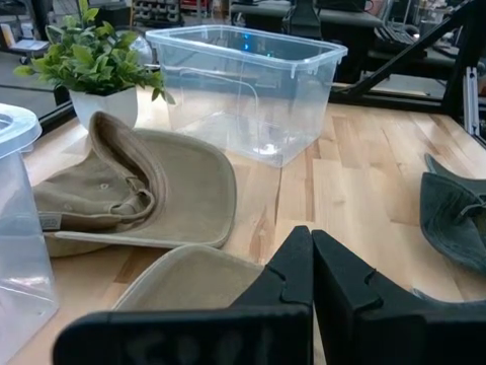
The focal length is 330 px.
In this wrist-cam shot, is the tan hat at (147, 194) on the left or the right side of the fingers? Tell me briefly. The tan hat at (147, 194) lies to the gripper's left.
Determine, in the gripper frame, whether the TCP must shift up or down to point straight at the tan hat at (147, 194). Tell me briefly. Move the gripper down.
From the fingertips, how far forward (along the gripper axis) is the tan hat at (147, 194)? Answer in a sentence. The gripper's remaining advance to be level with the tan hat at (147, 194) is 9.5in.
